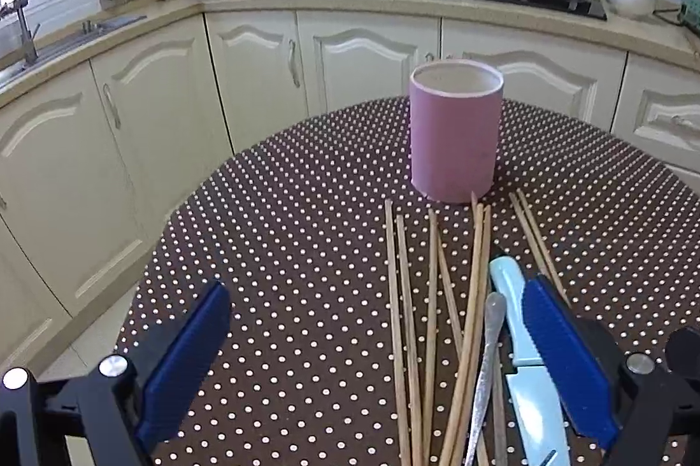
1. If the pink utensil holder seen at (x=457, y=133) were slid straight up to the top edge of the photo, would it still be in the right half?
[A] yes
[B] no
[A]
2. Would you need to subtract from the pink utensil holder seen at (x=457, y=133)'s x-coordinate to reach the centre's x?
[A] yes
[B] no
[A]
